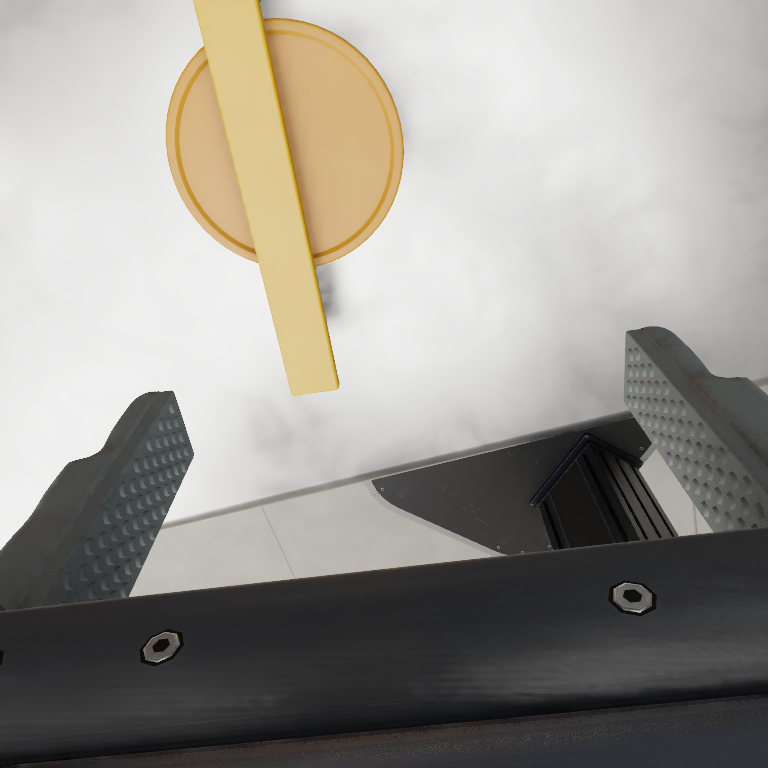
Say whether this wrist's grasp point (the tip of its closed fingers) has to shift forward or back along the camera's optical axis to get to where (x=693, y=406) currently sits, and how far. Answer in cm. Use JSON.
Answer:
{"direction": "back", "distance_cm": 4.2}

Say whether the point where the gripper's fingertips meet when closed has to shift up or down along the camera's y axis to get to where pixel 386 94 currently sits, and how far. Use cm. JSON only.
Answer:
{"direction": "up", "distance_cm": 14.8}

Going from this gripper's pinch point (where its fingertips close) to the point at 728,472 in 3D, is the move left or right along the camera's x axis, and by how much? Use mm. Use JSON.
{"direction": "right", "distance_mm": 54}

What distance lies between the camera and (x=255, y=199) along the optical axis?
13.50 inches

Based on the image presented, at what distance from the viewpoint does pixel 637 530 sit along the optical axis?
3.148 feet

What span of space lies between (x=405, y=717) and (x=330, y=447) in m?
0.42

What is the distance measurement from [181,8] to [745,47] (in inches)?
12.26

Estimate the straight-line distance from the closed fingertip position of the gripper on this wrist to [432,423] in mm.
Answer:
312

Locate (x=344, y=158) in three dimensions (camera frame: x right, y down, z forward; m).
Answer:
(-0.021, -0.119, 0.343)

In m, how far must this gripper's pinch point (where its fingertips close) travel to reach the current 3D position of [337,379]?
0.23

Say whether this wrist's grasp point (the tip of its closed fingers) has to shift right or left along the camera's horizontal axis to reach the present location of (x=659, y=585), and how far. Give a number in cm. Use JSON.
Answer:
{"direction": "right", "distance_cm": 2.5}

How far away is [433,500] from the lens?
1246 millimetres

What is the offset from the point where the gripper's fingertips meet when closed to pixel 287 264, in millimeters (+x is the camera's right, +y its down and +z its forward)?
(-57, -69, 195)

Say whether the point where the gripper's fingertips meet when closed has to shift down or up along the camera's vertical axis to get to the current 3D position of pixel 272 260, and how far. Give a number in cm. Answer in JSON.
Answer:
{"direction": "up", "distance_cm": 7.1}

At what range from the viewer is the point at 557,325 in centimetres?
43.8

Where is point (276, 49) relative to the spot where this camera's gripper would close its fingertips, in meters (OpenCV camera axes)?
(-0.057, -0.167, 0.156)

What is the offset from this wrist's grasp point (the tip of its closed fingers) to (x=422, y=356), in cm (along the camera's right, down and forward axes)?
(2.3, -2.2, 28.5)

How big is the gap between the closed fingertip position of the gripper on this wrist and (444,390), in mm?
300

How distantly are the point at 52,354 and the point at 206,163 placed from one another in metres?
0.20

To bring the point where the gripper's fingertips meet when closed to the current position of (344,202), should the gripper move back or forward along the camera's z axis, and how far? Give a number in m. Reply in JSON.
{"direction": "forward", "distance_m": 0.190}
